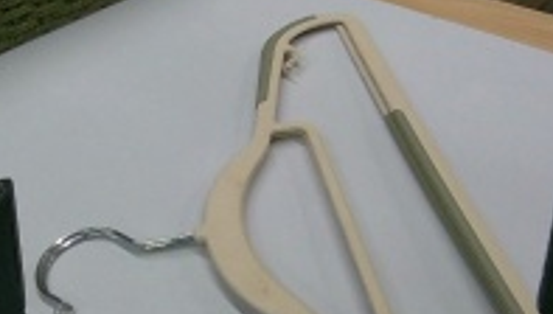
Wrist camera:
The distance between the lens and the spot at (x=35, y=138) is 0.365 m.
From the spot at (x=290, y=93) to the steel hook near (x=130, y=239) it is 0.152 m.
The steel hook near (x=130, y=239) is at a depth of 0.297 m.
